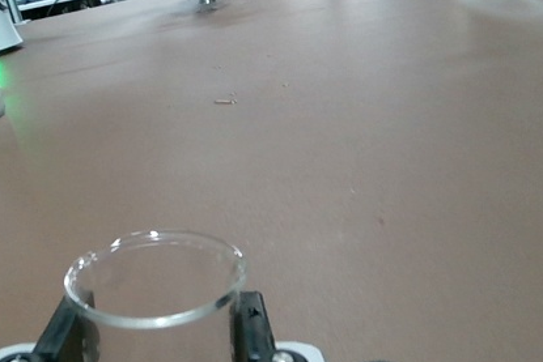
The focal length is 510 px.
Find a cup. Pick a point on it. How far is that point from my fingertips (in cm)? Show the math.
Where the fingertips would meet: pixel (164, 314), depth ≈ 16.4 cm
Cup: pixel (156, 297), depth ≈ 16.4 cm
Ahead = object depth − fingertip depth = 16.4 − 16.4 = 0.0 cm
Right of the fingertips ≈ -0.3 cm
Down from the fingertips ≈ -0.5 cm
Straight-line distance = √(ahead² + right² + down²) = √(0.0² + (-0.3)² + (-0.5)²) = 0.6 cm
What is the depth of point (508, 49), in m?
0.52
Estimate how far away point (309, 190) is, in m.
0.34
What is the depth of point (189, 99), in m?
0.58
